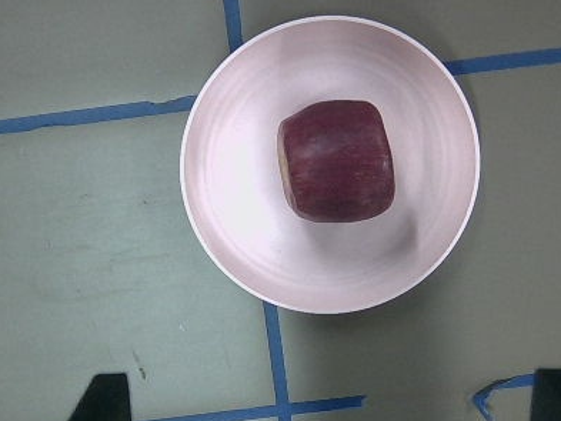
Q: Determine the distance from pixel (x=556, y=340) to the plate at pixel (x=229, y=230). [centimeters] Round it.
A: 25 centimetres
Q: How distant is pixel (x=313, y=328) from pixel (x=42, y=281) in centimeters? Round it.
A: 20 centimetres
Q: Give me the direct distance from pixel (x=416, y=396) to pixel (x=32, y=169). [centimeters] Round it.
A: 32 centimetres
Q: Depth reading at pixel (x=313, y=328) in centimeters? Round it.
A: 48 centimetres
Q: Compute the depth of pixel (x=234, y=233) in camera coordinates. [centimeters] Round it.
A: 46 centimetres
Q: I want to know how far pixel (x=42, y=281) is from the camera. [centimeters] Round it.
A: 47 centimetres
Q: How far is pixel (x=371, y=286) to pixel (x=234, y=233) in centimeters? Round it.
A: 10 centimetres
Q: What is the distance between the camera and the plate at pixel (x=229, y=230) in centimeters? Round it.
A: 45 centimetres
